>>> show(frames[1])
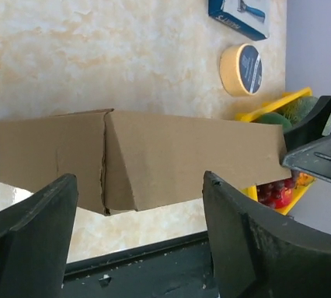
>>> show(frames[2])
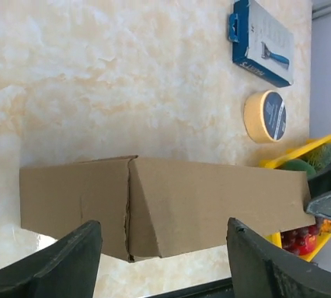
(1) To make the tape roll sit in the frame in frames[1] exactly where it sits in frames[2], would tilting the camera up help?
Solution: yes
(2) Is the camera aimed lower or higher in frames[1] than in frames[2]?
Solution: lower
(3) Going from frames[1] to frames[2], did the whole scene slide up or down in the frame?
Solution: down
